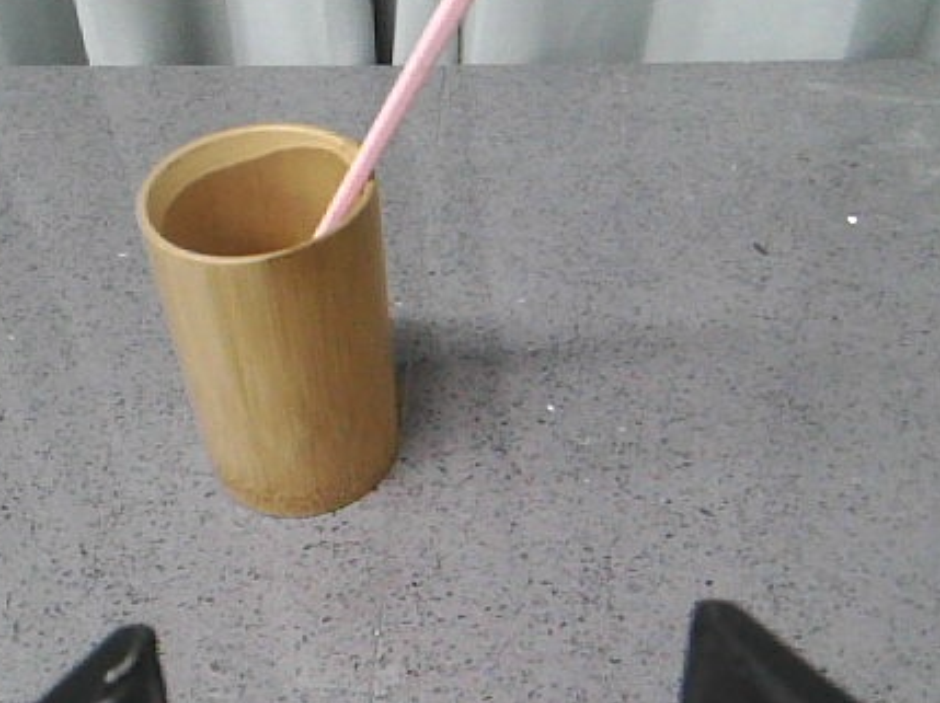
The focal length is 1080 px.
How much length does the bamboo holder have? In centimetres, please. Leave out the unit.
14.7

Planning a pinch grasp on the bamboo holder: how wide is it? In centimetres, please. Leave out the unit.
7.5

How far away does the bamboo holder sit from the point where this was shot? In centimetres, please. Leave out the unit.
34.7

